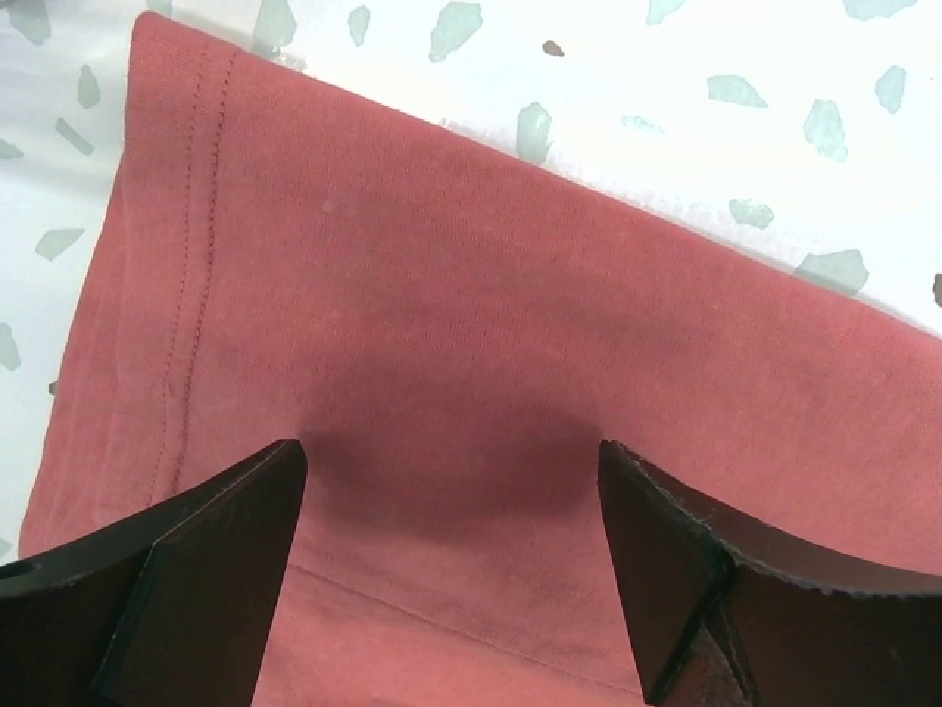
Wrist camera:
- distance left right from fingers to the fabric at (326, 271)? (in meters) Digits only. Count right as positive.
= -0.032
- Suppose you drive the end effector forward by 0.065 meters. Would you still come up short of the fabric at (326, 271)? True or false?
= false
